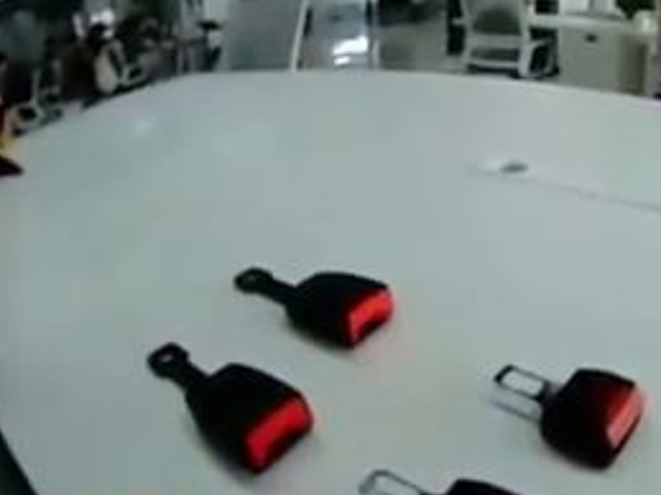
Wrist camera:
Operator: What depth would a depth sensor at the camera report for the spot at x=146, y=151?
Robot: 0.99 metres
Operator: What's the camera depth reading for the spot at x=207, y=366?
Robot: 0.38 metres
Operator: Tell me how far into the scene the spot at x=21, y=491 sits, measured from the camera.
Robot: 0.29 metres
Operator: Distance of the spot at x=371, y=59 from the lens?
Robot: 5.62 metres
Operator: Give me the range from the camera to the spot at x=172, y=44.
Robot: 5.42 metres
Operator: From the camera's point of view, is the spot at x=141, y=248 more than 1.5 metres away?
Robot: no
Operator: If you measured straight from the spot at x=21, y=491 to the spot at x=172, y=44 with a ruler, what would you get?
Robot: 5.85 metres
